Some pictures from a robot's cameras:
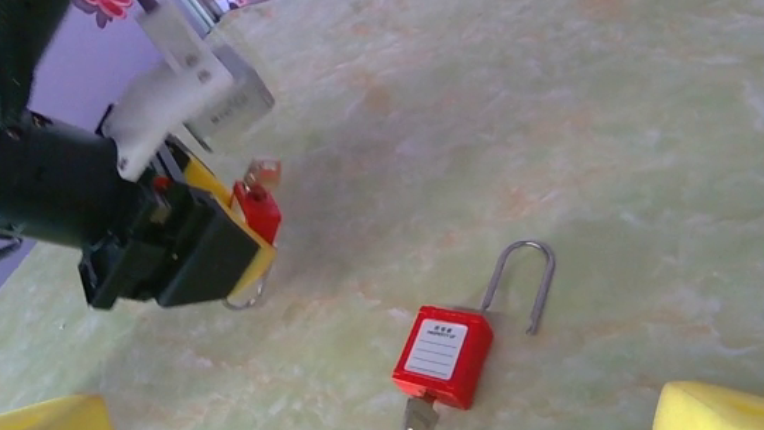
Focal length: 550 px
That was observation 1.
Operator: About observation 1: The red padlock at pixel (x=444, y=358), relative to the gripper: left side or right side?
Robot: right
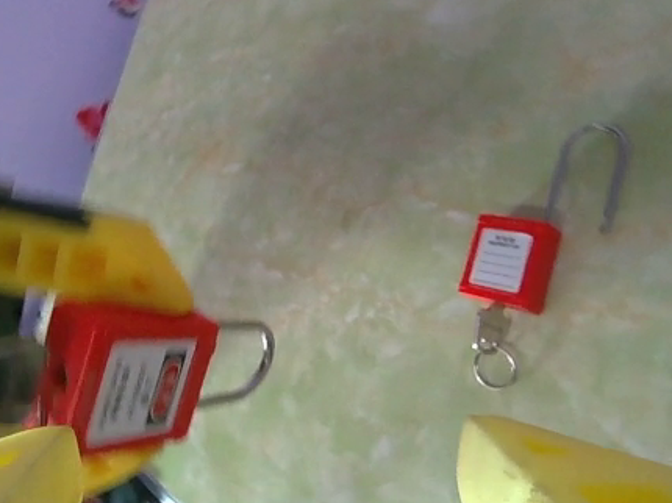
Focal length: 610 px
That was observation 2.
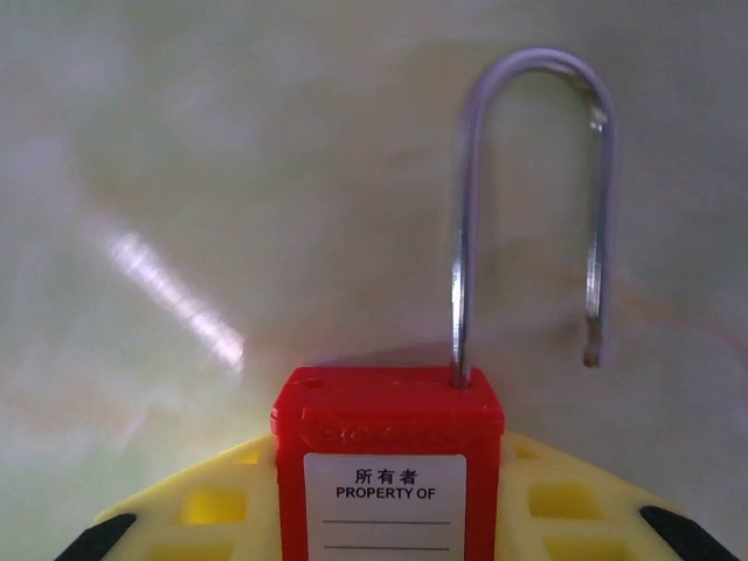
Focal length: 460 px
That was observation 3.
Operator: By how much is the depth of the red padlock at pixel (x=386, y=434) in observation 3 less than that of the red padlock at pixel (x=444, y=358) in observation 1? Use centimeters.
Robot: 20.6 cm
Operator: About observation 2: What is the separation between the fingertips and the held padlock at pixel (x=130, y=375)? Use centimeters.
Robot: 7.3 cm
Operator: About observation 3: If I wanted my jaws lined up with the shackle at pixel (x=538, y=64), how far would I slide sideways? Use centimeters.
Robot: 2.7 cm to the right
